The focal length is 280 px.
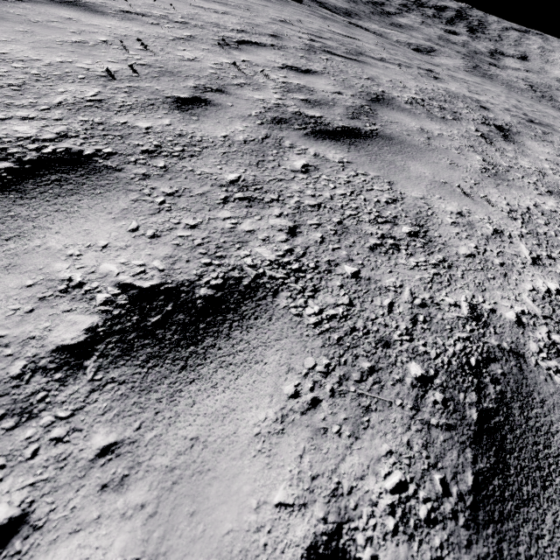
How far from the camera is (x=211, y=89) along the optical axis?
2.51 metres

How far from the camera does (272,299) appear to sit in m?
1.11

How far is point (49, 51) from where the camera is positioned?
7.56 ft

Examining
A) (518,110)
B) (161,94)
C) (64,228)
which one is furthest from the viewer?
(518,110)

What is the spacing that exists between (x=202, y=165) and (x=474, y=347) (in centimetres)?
167

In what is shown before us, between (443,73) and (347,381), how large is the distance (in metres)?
11.3

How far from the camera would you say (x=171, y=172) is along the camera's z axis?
60.6 inches

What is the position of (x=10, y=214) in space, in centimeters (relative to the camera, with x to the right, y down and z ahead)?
(-106, -26, 110)

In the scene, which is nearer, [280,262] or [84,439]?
[84,439]

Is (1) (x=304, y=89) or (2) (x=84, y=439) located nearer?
(2) (x=84, y=439)

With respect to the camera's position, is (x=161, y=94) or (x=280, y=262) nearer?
(x=280, y=262)

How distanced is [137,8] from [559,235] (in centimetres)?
592

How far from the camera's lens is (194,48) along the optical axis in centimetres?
329

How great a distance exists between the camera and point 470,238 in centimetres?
180

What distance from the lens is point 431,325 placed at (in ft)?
3.96

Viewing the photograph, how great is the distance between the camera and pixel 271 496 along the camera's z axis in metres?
0.69

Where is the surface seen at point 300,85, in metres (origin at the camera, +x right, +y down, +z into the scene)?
(0.24, -2.29, 3.30)

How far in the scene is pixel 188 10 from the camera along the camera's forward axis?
486 centimetres

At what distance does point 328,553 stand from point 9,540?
67 cm

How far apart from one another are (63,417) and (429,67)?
12.2 m

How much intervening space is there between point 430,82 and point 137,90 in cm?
644

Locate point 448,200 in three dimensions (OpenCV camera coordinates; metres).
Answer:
(1.28, -0.60, 2.12)

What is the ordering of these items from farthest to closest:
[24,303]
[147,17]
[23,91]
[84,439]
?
[147,17], [23,91], [24,303], [84,439]
